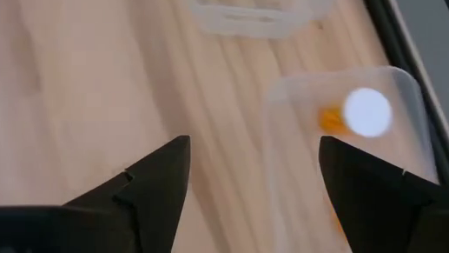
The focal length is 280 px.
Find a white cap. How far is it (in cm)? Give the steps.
Location: (367, 109)
Edges: (367, 88), (367, 136)
Apparent size = 136 - 88 = 48 px
Actual size ≈ 4.4 cm
Depth = focal length × actual size / apparent size = 280 × 4.4 / 48 = 25.7 cm
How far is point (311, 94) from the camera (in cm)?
32.8
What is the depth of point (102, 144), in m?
0.300
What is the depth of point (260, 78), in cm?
32.6
